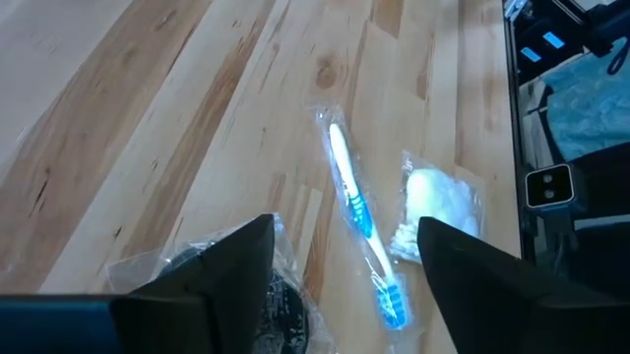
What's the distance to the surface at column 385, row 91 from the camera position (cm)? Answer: 31.0
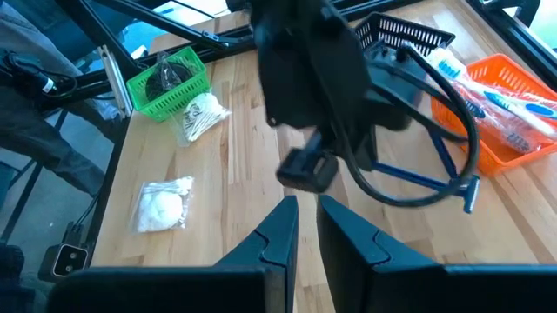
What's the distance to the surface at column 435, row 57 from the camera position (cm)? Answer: 38.0
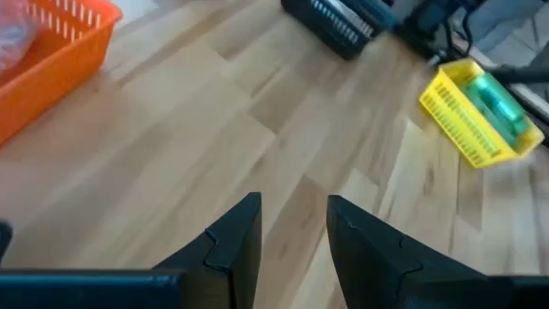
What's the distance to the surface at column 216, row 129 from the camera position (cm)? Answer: 29.4
